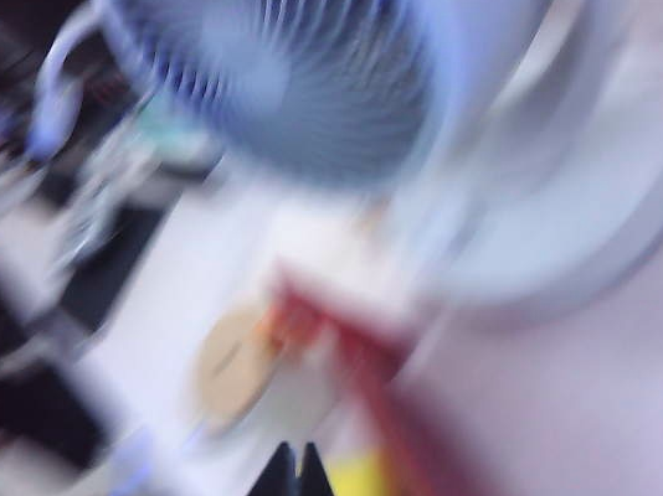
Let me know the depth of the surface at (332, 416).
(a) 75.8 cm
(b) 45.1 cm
b

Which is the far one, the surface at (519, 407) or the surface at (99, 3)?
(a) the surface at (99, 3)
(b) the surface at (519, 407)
b

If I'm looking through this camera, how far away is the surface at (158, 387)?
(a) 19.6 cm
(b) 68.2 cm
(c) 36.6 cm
b

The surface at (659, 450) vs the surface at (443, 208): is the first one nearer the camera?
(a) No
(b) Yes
b

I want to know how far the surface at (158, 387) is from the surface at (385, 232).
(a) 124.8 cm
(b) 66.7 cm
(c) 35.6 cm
c

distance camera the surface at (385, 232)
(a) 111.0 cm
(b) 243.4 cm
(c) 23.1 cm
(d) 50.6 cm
d

